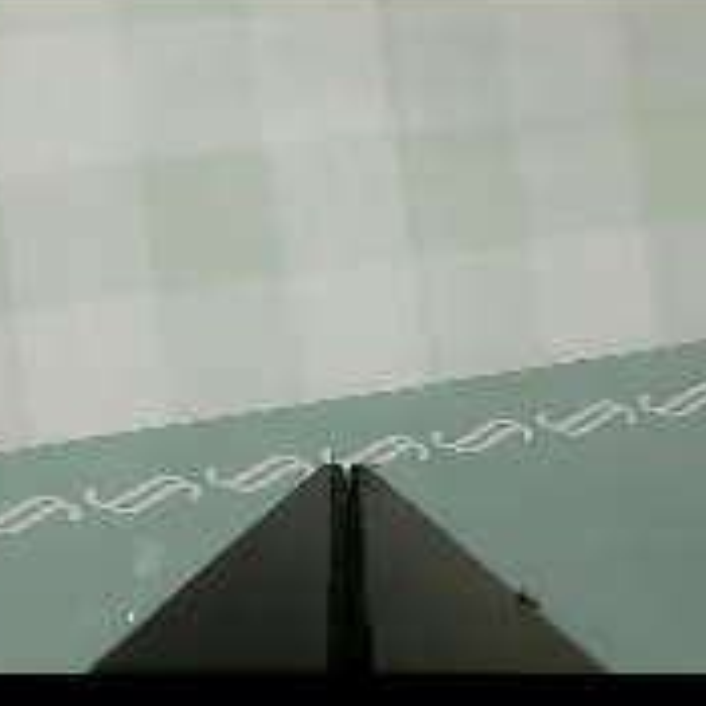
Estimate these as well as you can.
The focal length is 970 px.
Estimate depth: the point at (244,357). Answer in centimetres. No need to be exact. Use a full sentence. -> The photo places the point at (244,357) at a depth of 29 centimeters.
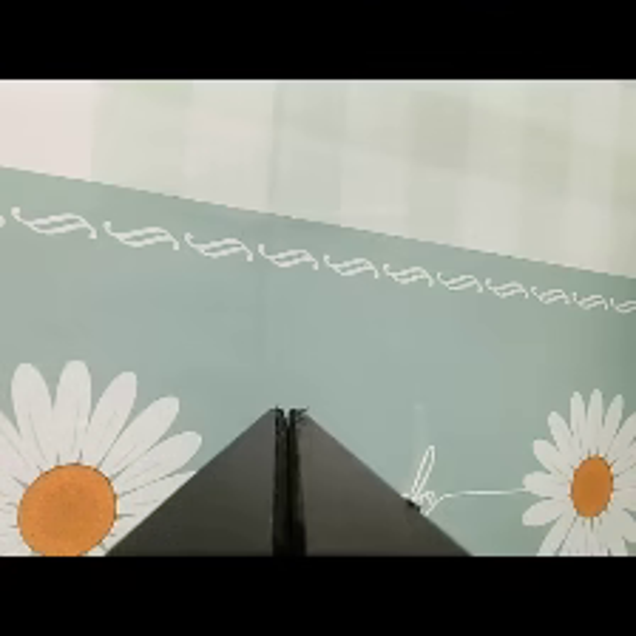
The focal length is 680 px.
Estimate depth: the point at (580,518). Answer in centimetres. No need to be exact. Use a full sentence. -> The photo places the point at (580,518) at a depth of 41 centimeters.
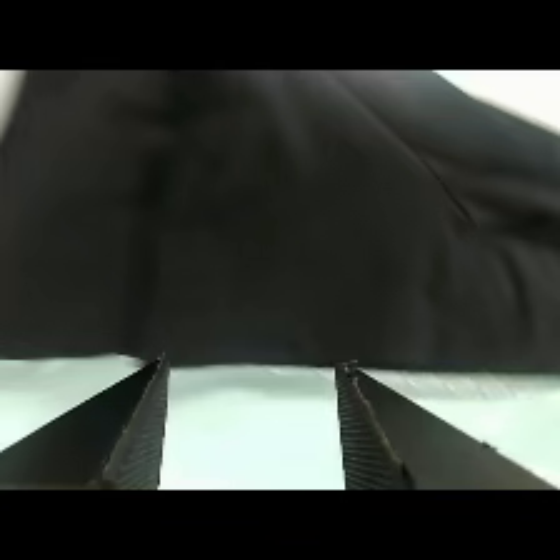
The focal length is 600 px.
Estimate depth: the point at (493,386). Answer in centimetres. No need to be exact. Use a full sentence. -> The photo places the point at (493,386) at a depth of 40 centimeters.
